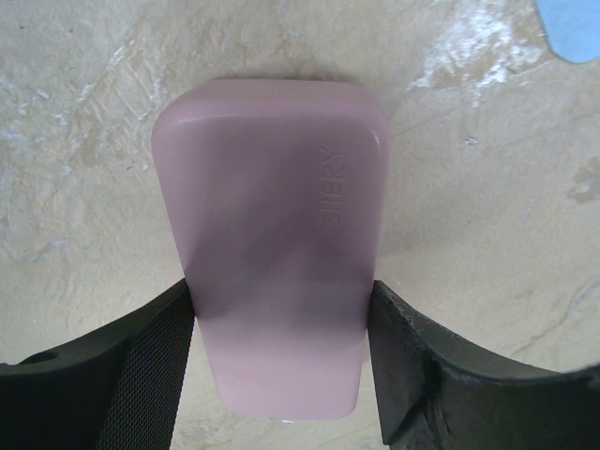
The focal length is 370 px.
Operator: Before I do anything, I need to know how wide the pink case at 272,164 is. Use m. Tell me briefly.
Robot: That'd be about 0.063 metres.
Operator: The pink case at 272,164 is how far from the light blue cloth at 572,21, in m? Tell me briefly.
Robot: About 0.104 metres, straight-line.
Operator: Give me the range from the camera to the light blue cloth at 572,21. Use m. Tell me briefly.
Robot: Around 0.112 metres.
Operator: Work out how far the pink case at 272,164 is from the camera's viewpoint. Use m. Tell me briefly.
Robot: It's about 0.099 metres away.
